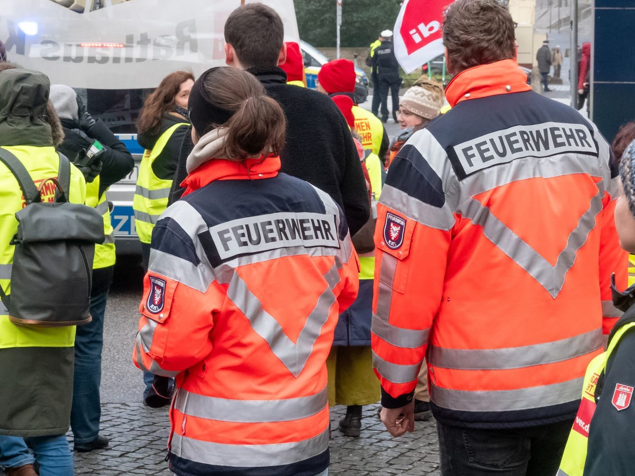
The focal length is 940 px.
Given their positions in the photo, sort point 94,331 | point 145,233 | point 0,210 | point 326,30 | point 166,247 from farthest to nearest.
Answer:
point 326,30 → point 145,233 → point 94,331 → point 0,210 → point 166,247

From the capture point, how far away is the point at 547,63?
20.2 m

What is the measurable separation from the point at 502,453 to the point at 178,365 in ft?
3.24

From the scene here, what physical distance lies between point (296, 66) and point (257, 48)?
3.78 feet

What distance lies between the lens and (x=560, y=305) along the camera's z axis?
2750 mm

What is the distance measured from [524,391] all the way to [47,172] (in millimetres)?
1972

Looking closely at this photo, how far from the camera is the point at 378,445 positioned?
497 cm

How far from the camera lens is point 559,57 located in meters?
16.6

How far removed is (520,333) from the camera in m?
2.72

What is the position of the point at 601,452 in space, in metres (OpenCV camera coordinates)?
(0.48, 0.36, 1.61)

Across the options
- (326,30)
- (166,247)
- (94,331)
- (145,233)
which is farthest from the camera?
(326,30)

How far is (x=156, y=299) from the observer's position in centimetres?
246

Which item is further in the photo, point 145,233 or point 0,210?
point 145,233

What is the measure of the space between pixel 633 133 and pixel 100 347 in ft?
9.21

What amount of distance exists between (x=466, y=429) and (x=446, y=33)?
1192mm

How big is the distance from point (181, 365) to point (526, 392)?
0.99 m

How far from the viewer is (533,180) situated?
108 inches

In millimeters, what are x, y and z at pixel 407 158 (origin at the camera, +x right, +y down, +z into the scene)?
(264, -233, 2772)

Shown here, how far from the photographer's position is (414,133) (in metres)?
2.82

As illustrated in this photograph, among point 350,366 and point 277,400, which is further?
point 350,366

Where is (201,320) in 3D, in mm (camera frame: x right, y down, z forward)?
(-300, 213, 2431)

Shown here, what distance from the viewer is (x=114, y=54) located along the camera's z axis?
7.41m

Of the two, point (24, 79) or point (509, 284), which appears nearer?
point (509, 284)
